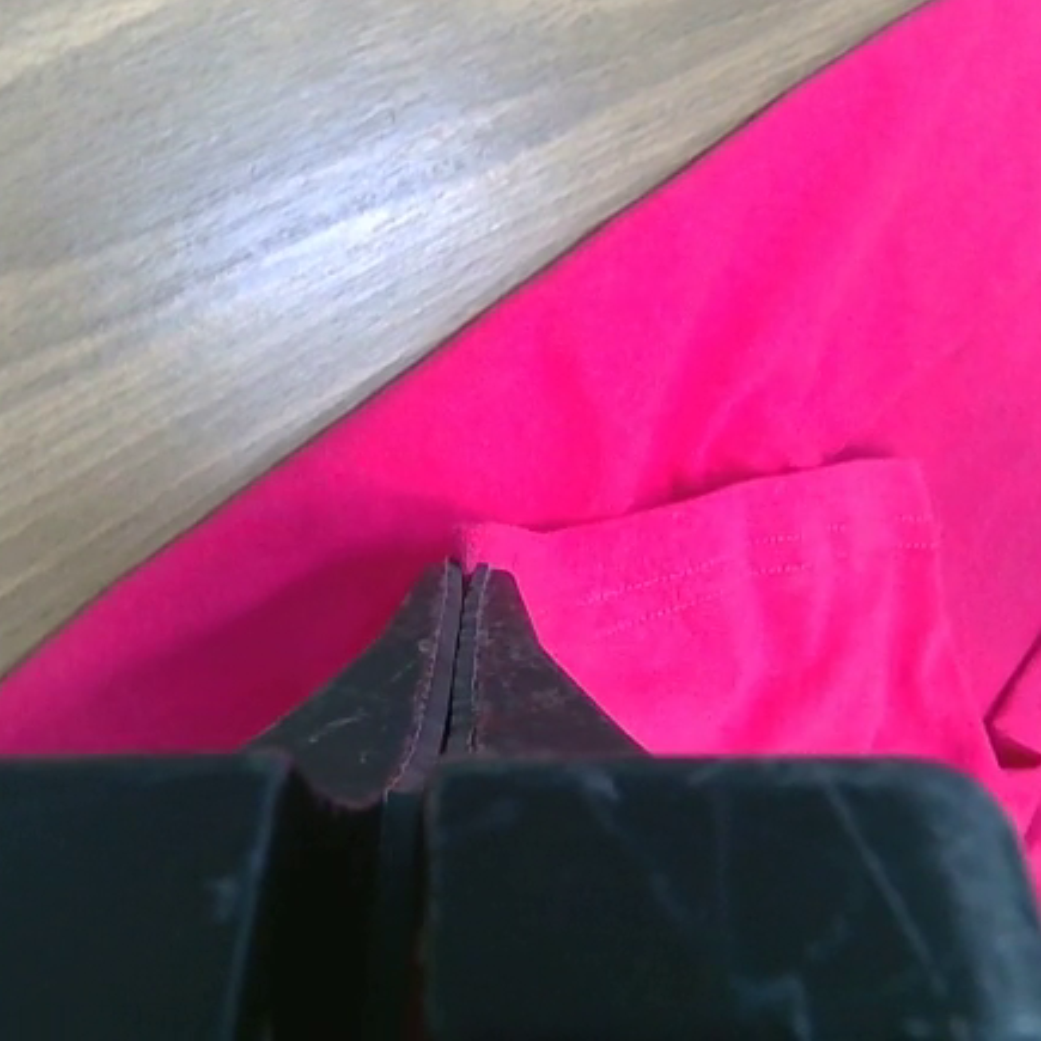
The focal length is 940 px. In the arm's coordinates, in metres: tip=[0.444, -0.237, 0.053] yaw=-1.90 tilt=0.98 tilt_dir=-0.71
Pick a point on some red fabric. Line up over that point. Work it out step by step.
Red fabric: at (865, 453)
Where the gripper would land: (401, 567)
Offset right in the image ≈ 0.127 m
Offset up in the image ≈ 0.021 m
Image right, in the arm's axes = (cos(yaw), sin(yaw)) = (cos(-1.90), sin(-1.90)) = (-0.323, -0.946)
Image up, in the arm's axes = (-sin(yaw), cos(yaw)) = (0.946, -0.323)
Move = offset right × image right + offset up × image up = 0.127 × (-0.323, -0.946) + 0.021 × (0.946, -0.323) = (-0.021, -0.127) m
Target = tip + move = (0.444, -0.237) + (-0.021, -0.127) = (0.423, -0.364) m
Distance to move = √((-0.021)² + (-0.127)²) = 0.129 m
Already lined up (within 0.02 m)? 0.129 ≥ 0.02, so no
